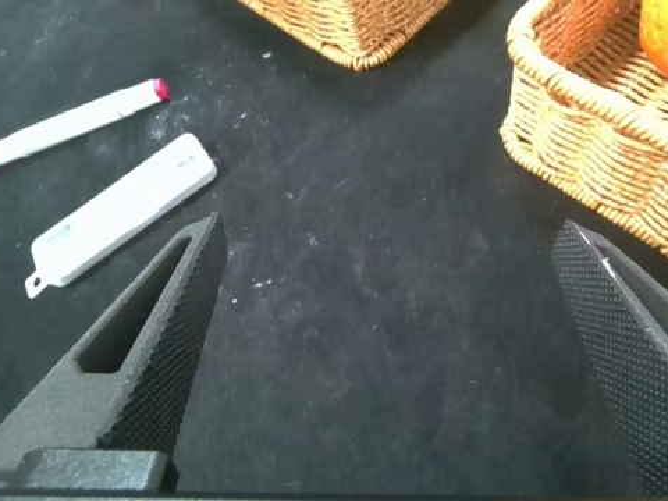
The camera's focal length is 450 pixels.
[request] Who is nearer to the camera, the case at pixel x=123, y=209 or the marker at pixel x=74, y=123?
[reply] The case
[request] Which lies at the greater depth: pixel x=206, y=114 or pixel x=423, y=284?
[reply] Pixel x=206, y=114
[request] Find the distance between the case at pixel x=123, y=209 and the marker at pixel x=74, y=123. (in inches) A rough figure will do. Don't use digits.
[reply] Four inches
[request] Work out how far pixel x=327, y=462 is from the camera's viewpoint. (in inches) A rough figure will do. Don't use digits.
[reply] Eight inches
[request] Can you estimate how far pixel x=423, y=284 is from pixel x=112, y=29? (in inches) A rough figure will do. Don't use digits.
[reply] Fourteen inches
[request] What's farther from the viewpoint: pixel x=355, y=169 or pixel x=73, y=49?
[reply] Pixel x=73, y=49
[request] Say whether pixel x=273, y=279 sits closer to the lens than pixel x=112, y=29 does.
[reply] Yes
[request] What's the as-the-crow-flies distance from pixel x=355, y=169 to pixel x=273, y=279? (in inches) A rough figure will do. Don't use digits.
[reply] Three inches
